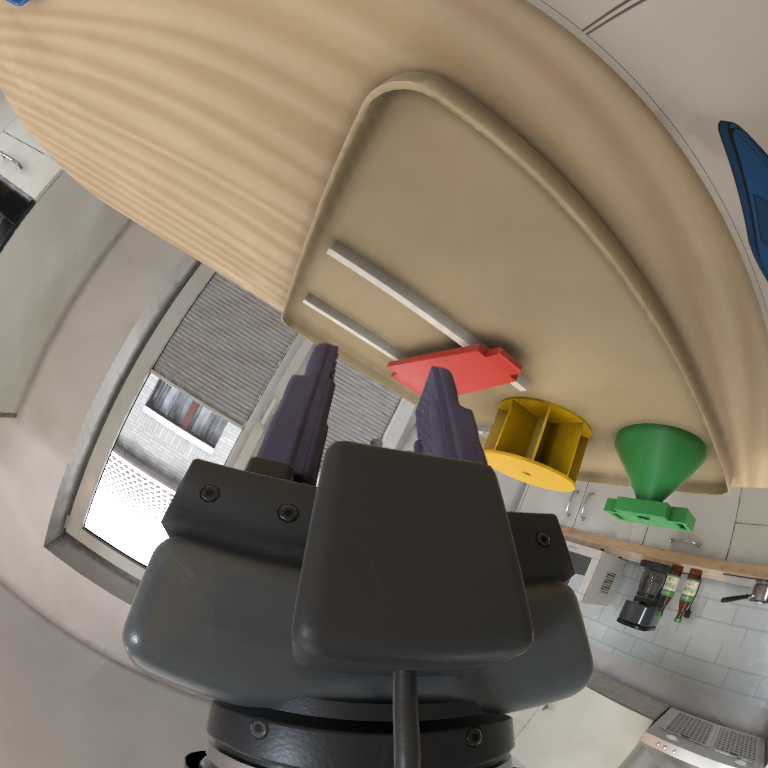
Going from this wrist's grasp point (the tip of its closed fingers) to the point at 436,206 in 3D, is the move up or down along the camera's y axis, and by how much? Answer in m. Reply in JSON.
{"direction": "up", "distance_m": 0.081}

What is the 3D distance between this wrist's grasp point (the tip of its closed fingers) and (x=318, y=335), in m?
0.238

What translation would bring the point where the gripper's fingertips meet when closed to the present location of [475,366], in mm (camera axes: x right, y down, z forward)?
(69, -11, 81)

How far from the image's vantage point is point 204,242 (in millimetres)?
295

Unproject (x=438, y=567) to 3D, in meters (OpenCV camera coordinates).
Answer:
(0.007, 0.024, 0.039)

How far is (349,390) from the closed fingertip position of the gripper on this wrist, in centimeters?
151.7

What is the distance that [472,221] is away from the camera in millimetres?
139

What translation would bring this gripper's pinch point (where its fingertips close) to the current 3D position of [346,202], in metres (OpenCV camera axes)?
(-0.018, -0.097, 0.005)

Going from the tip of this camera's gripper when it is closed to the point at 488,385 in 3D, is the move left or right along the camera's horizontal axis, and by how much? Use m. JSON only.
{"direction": "right", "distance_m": 0.086}

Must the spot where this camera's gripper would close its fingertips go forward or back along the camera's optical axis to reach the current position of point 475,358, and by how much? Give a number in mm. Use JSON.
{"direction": "forward", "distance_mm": 70}

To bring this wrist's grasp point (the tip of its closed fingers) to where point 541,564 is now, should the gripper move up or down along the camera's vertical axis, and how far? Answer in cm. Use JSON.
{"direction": "down", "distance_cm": 4.4}

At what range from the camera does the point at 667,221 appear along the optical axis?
0.277ft

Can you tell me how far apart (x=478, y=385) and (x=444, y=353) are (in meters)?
0.043

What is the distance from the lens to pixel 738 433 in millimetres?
147

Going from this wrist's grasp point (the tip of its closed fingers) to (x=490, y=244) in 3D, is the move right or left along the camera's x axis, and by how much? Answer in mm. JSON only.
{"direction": "right", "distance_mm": 54}

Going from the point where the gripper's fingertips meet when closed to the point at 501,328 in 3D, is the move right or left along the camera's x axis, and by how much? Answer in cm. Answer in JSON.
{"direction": "right", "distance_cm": 7.8}

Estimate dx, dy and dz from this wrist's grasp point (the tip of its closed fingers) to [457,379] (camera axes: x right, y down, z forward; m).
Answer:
(0.064, -0.002, 0.119)

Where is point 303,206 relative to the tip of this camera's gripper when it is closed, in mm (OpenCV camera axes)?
(-48, -110, 28)

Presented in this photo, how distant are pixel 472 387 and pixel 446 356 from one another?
4.7cm

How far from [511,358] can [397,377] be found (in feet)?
0.503
